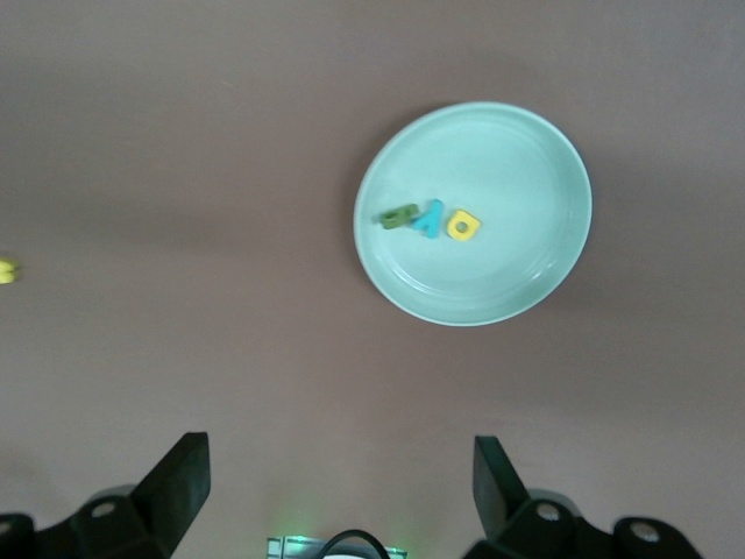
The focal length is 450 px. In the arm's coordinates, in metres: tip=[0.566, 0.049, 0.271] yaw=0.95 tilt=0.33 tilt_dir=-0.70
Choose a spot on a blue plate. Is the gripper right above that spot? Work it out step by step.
Blue plate: at (495, 162)
Where the gripper would land: (366, 226)
Gap right in the picture ≈ 0.108 m
Gap up in the picture ≈ 0.052 m
Picture right, in the arm's axes = (cos(yaw), sin(yaw)) = (cos(0.95), sin(0.95)) = (0.582, 0.813)
Picture up, in the arm's axes = (-sin(yaw), cos(yaw)) = (-0.813, 0.582)
Move = gap right × picture right + gap up × picture up = 0.108 × (0.582, 0.813) + 0.052 × (-0.813, 0.582) = (0.021, 0.118) m
Goal = tip + move = (0.566, 0.049) + (0.021, 0.118) = (0.587, 0.167) m
Distance to move = √(0.021² + 0.118²) = 0.120 m
Lined up (within 0.02 m)? 0.120 ≥ 0.02, so no
